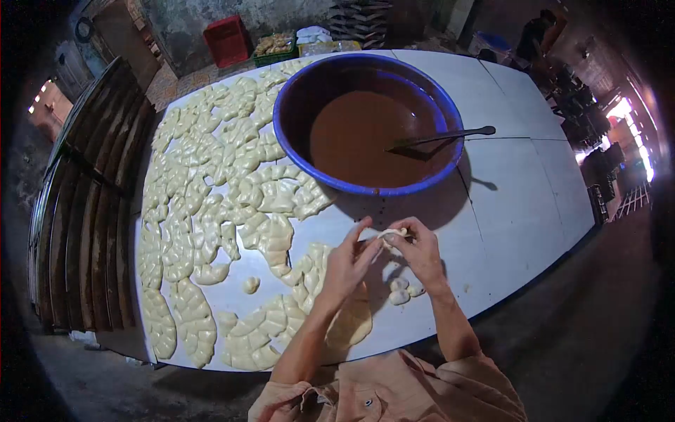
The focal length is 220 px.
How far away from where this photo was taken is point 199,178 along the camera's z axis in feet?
1.704

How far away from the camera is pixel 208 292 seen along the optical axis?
43.0 cm

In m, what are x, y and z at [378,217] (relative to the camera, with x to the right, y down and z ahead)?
(0.095, 0.012, 0.499)

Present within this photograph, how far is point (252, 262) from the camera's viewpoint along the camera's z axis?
0.462m

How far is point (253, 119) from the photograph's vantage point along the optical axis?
0.572 metres

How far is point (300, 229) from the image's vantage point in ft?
1.591

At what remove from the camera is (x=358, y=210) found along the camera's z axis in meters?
0.500

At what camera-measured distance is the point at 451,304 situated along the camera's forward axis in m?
0.313

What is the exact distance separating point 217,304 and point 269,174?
34.8cm

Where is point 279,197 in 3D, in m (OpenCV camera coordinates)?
(-0.138, -0.037, 0.500)

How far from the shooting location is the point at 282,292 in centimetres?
43.8

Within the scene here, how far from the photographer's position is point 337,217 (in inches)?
19.48

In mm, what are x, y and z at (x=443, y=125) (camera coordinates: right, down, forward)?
(262, -217, 460)

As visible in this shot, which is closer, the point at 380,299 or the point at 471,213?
the point at 380,299

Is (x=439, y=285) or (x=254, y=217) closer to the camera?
(x=439, y=285)

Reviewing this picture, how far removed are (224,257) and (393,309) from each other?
40.9 cm

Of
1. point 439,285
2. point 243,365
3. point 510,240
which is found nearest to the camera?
point 439,285

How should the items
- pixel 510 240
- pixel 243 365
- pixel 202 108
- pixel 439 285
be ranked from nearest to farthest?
pixel 439 285 → pixel 243 365 → pixel 510 240 → pixel 202 108

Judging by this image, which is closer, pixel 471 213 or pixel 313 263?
pixel 313 263

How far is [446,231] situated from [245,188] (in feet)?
1.683

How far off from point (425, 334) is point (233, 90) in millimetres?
939

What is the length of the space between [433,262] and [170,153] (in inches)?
32.09

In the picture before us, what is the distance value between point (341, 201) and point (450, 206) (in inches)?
11.27
